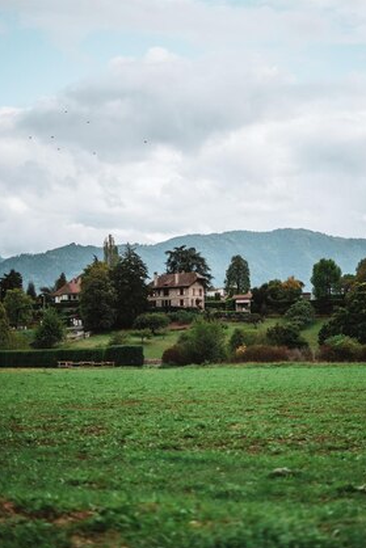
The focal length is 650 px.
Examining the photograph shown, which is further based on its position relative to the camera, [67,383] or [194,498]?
[67,383]

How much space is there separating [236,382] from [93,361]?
1526 inches

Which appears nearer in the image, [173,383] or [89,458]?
[89,458]

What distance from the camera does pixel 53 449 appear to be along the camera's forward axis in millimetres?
16310

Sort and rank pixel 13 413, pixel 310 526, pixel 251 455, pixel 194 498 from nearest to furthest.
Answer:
pixel 310 526
pixel 194 498
pixel 251 455
pixel 13 413

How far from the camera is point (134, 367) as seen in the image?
73206 millimetres

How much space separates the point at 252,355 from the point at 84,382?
29288 mm

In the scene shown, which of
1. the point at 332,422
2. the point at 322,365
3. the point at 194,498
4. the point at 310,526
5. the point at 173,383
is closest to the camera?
the point at 310,526

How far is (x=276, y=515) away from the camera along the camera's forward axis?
865cm

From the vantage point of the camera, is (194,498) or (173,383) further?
(173,383)

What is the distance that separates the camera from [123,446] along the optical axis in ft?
54.4

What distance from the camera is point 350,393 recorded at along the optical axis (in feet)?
103

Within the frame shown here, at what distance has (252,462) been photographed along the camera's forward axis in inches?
551

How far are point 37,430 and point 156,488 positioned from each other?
376 inches

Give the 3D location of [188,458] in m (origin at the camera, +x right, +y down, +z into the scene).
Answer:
(0.12, 4.04, 14.54)

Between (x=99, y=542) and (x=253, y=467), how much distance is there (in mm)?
5780

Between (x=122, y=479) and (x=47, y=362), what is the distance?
67.5m

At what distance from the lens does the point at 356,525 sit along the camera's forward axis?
8.29 metres

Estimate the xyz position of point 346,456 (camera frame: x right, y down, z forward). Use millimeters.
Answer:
(3656, 4080, 14674)

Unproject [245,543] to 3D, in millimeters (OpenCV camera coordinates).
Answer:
(715, 3044, 7527)

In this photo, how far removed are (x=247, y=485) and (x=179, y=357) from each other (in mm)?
64473

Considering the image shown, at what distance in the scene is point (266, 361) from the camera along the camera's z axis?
69216mm

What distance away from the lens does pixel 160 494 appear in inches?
417
